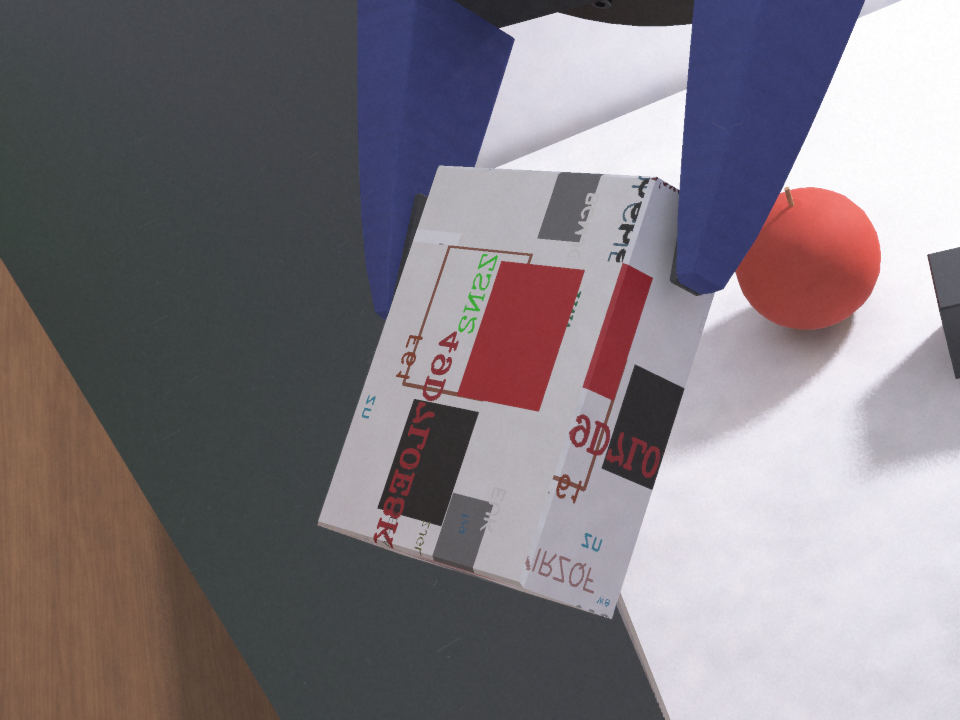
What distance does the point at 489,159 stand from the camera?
114.2 centimetres

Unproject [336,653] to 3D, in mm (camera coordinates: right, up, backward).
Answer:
(-170, -349, -2268)

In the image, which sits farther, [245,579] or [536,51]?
[245,579]

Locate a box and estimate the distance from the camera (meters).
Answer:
(524,382), 0.364 meters

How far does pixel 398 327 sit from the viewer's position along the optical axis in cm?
39.8

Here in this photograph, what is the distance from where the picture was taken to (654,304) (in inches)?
14.20

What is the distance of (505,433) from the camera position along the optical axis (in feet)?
1.192

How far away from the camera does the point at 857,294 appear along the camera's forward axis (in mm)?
891

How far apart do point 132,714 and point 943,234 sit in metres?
0.487

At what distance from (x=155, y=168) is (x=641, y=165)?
239.9 cm

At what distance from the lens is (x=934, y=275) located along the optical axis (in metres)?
0.855

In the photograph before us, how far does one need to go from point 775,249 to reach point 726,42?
1.763ft

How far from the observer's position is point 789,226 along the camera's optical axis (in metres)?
0.885

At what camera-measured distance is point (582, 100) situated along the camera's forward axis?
1132 mm

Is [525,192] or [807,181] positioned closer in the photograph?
[525,192]

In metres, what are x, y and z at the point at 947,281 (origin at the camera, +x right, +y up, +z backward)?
(0.208, 0.035, -0.849)

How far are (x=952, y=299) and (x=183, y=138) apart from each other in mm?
2721

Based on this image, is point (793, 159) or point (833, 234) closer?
point (793, 159)
